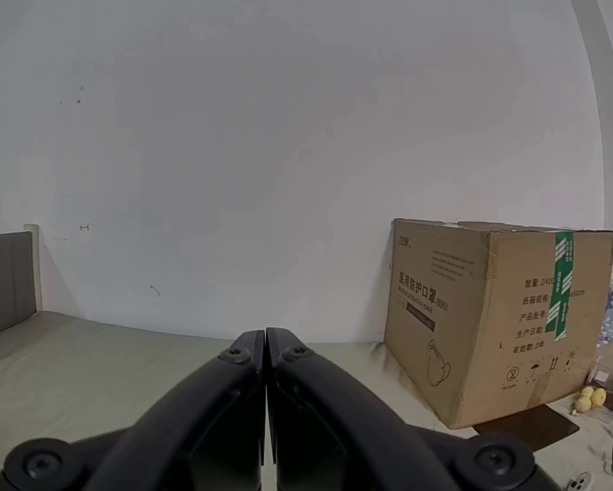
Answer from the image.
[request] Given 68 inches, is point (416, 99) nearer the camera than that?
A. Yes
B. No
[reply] A
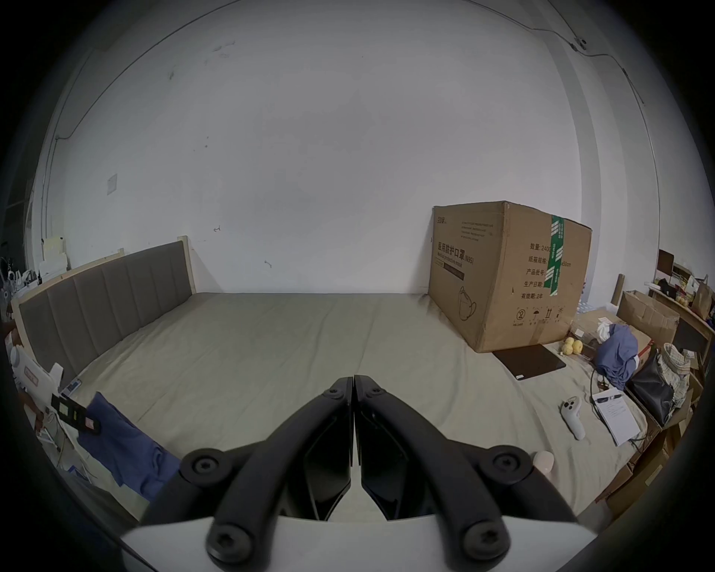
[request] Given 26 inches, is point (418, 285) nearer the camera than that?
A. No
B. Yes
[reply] A
